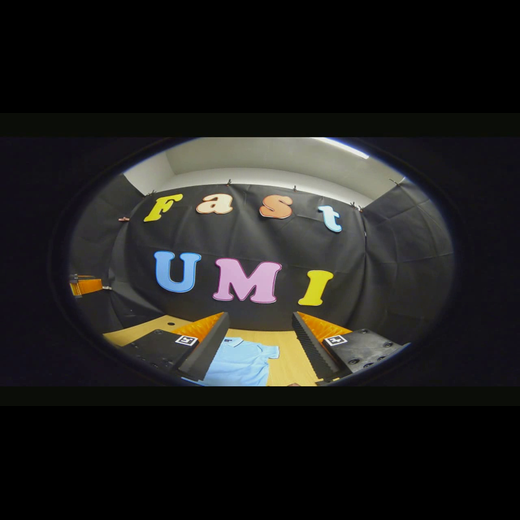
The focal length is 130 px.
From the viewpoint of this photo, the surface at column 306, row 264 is 690 mm away.
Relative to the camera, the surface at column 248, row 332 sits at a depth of 730 mm.
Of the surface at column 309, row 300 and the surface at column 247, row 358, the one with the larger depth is the surface at column 309, row 300.
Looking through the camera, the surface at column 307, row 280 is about 700 mm away.
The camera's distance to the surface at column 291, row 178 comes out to 1248 mm.
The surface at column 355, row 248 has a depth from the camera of 709 mm.
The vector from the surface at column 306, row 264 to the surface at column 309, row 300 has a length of 252 mm.
